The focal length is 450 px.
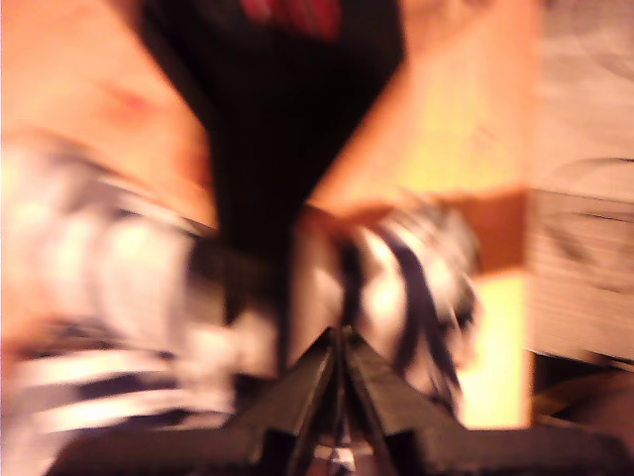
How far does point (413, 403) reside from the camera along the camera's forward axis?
8.7cm

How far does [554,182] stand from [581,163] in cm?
8.9

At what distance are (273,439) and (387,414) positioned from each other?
0.029 m

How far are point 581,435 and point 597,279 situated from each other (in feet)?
4.241

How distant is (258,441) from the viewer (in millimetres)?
56

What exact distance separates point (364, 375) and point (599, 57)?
1476 mm

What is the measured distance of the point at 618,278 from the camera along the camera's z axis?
45.58 inches

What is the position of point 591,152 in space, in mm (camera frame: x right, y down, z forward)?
(732, -264, 1251)

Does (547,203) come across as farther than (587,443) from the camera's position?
Yes

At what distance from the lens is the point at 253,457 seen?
5.3 cm

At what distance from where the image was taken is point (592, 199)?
4.097 feet

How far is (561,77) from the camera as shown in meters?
1.255

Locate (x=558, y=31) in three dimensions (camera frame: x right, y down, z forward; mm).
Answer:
(638, -600, 1249)

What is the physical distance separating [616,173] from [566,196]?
141mm

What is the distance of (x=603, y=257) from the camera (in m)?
1.184

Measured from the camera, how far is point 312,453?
3.49 inches

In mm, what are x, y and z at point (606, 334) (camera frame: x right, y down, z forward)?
(681, 214, 1102)

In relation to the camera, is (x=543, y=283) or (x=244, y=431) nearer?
(x=244, y=431)

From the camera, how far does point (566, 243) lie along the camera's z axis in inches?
47.75
